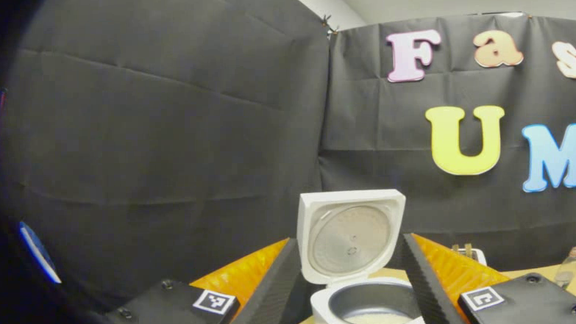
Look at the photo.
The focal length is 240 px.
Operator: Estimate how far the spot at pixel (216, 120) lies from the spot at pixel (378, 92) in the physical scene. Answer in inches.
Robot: 30
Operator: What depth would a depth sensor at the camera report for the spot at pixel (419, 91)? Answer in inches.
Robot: 36
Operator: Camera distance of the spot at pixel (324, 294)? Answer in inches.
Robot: 18
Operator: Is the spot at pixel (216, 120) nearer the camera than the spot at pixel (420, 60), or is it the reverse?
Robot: spot at pixel (216, 120)
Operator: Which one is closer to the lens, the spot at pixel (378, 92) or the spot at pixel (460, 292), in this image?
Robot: spot at pixel (460, 292)
